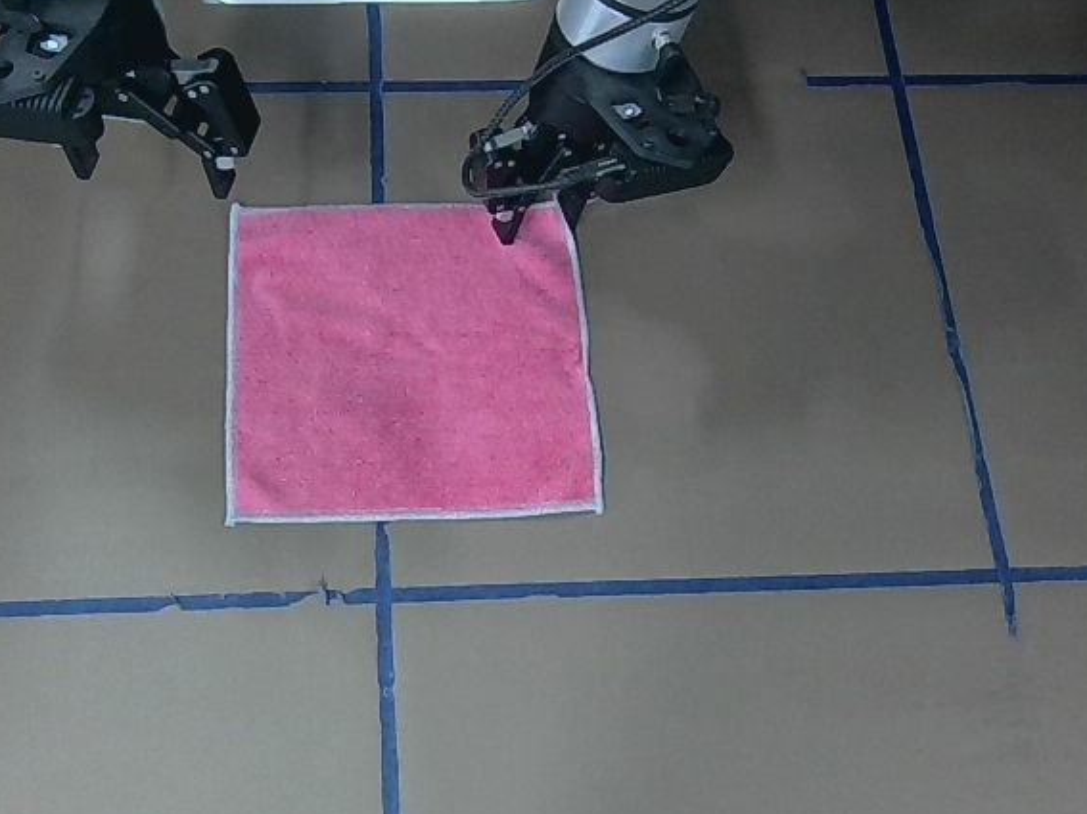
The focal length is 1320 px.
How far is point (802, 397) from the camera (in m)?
0.908
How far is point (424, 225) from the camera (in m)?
0.938
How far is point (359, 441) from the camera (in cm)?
87.7
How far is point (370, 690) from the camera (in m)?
0.812
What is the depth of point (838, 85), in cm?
101.6
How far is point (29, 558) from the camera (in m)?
0.837
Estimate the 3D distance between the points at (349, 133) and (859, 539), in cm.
46.4
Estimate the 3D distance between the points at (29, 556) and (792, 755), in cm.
49.2
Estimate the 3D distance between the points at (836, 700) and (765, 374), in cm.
22.8
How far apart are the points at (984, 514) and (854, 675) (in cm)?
15.0
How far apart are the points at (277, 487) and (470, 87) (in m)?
0.354
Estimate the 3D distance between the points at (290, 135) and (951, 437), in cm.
51.5
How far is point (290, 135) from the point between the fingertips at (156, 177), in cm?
17.2
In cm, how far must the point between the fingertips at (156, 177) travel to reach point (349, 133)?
19.4
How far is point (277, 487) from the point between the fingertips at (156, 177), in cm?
20.9
